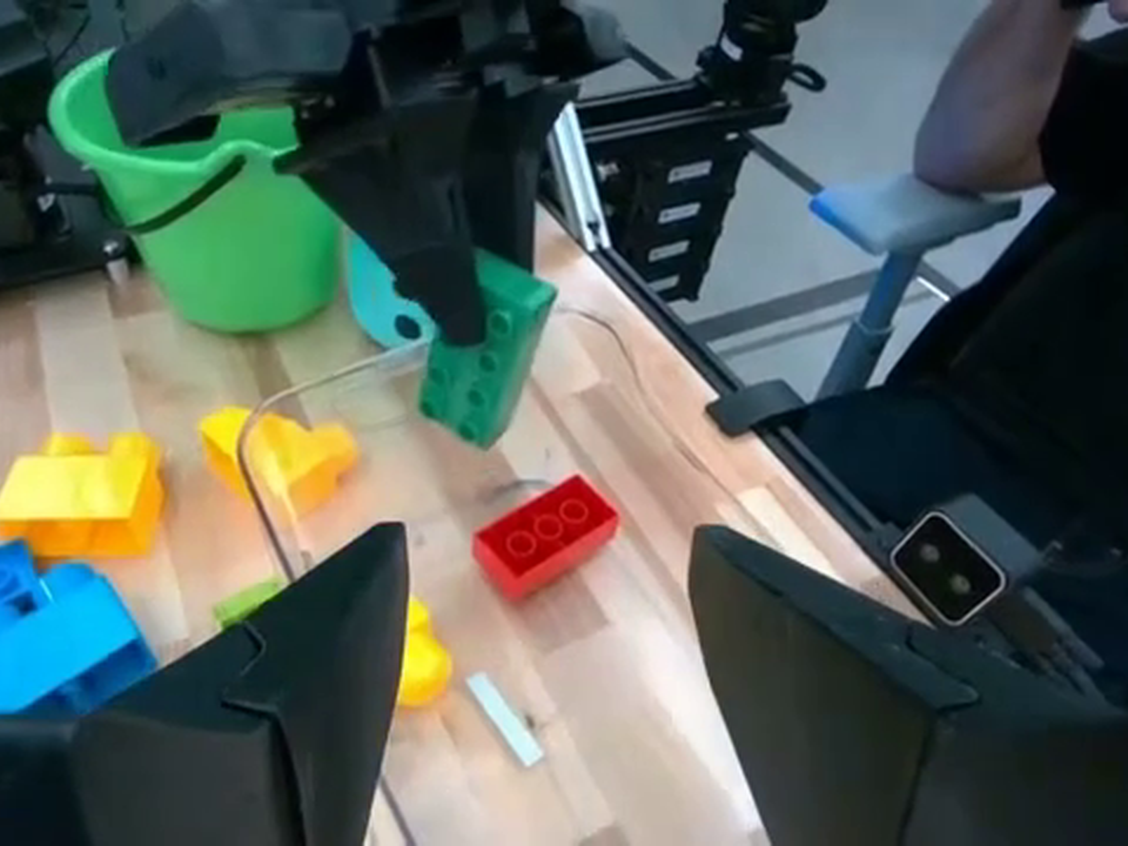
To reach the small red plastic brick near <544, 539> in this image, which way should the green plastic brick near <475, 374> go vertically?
Down
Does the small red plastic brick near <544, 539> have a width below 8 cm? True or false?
True
